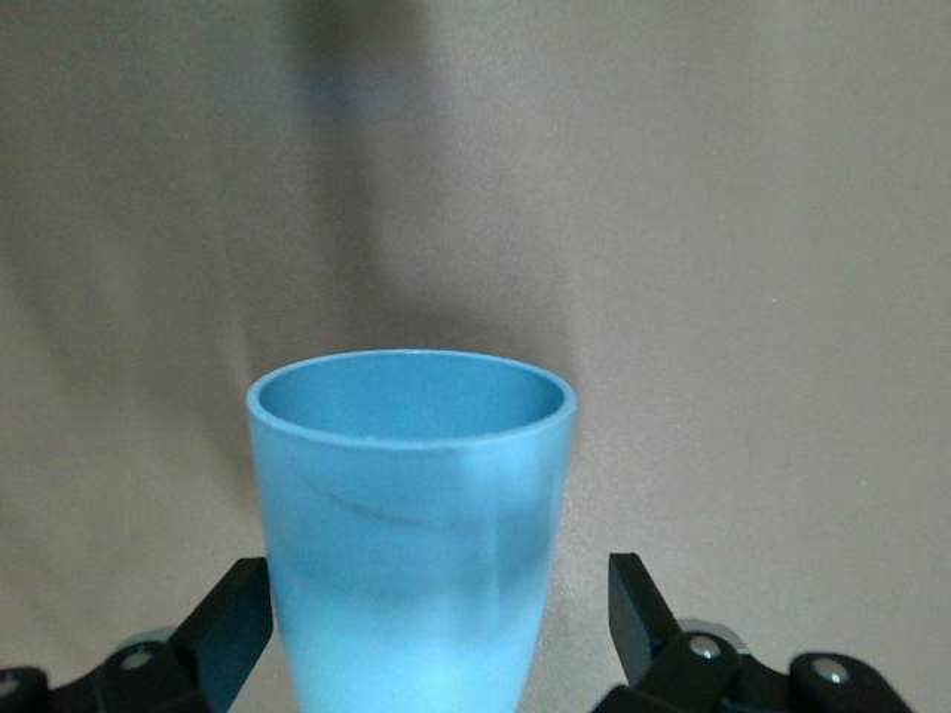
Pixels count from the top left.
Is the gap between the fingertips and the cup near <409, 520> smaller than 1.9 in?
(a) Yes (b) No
b
